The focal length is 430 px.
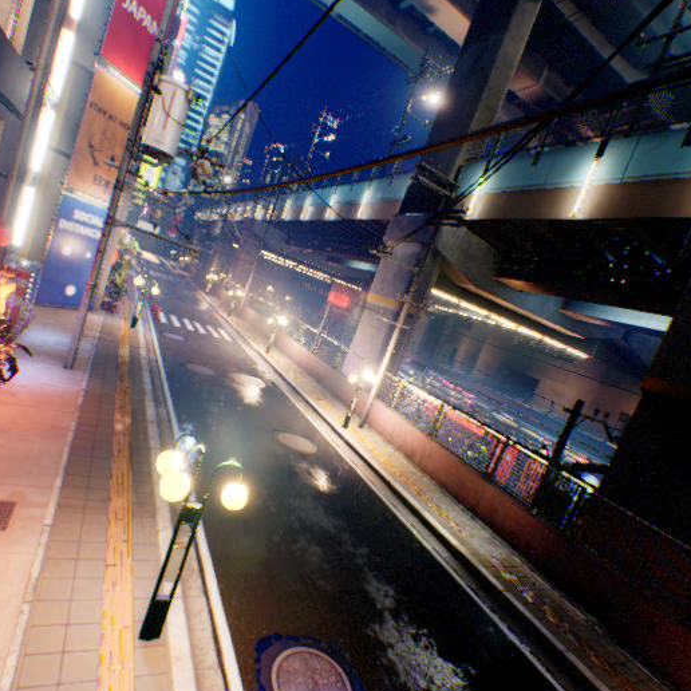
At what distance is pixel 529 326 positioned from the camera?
25.4m

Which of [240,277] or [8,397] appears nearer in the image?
[8,397]

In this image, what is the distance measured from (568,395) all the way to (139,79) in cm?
5688

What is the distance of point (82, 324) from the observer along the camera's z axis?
11.2 meters

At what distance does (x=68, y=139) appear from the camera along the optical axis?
604 inches

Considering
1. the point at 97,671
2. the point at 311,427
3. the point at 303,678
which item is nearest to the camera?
the point at 97,671

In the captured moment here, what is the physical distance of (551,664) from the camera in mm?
7148

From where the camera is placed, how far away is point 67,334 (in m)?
14.3

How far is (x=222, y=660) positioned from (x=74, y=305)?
17017mm

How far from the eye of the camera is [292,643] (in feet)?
18.3

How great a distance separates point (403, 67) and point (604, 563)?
133 feet

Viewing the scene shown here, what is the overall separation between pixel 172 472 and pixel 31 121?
33.6 ft

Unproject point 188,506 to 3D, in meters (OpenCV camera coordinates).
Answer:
(-1.68, 1.73, 4.46)

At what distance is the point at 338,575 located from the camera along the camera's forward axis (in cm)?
737

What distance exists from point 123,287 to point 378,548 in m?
17.6

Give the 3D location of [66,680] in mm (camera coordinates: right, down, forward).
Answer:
(-2663, 3204, 3901)

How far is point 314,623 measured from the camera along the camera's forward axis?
6.08 metres

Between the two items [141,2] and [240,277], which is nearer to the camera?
[141,2]

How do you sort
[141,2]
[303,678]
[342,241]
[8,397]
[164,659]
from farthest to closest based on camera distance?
[342,241] → [141,2] → [8,397] → [303,678] → [164,659]

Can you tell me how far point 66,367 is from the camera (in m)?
11.3

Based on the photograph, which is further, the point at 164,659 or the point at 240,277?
the point at 240,277

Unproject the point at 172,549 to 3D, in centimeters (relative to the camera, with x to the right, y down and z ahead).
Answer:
(-188, 222, 451)

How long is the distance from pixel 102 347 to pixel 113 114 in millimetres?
9198
